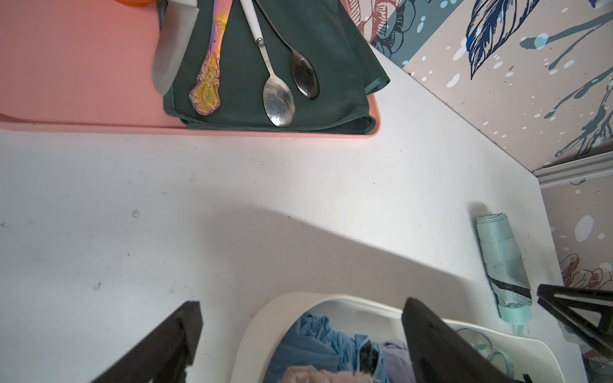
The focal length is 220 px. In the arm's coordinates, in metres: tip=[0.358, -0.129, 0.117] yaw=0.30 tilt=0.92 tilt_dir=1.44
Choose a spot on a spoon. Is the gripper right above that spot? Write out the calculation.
Spoon: pixel (303, 72)
Going straight down, the gripper lands at: (244, 289)
Gap right in the image ≈ 0.047 m
Gap up in the image ≈ 0.225 m
Image right, in the arm's axes = (cos(yaw), sin(yaw)) = (cos(0.30), sin(0.30)) = (0.955, 0.296)
Image up, in the arm's axes = (-sin(yaw), cos(yaw)) = (-0.296, 0.955)
Move = gap right × image right + gap up × image up = 0.047 × (0.955, 0.296) + 0.225 × (-0.296, 0.955) = (-0.022, 0.229) m
New position = tip + move = (0.358, -0.129) + (-0.022, 0.229) = (0.336, 0.100) m
Distance to move = √((-0.022)² + 0.229²) = 0.230 m
Lined up (within 0.02 m)? 0.230 ≥ 0.02, so no
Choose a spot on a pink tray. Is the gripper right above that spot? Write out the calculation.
Pink tray: pixel (77, 48)
Going straight down, the gripper lands at: (244, 289)
Gap right in the image ≈ -0.145 m
Gap up in the image ≈ 0.167 m
Image right, in the arm's axes = (cos(yaw), sin(yaw)) = (cos(0.30), sin(0.30)) = (0.955, 0.296)
Image up, in the arm's axes = (-sin(yaw), cos(yaw)) = (-0.296, 0.955)
Move = gap right × image right + gap up × image up = -0.145 × (0.955, 0.296) + 0.167 × (-0.296, 0.955) = (-0.188, 0.117) m
New position = tip + move = (0.358, -0.129) + (-0.188, 0.117) = (0.170, -0.012) m
Distance to move = √((-0.188)² + 0.117²) = 0.221 m
Lined up (within 0.02 m)? 0.221 ≥ 0.02, so no
